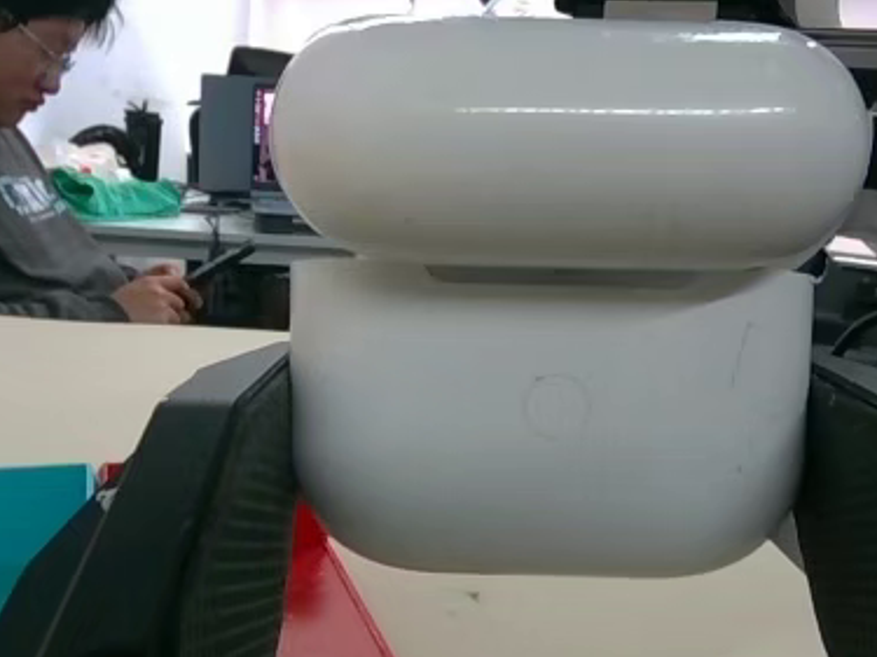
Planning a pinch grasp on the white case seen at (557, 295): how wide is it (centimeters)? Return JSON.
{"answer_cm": 3}
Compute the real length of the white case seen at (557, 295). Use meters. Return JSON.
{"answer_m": 0.05}
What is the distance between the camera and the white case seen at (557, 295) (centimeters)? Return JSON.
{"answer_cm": 8}
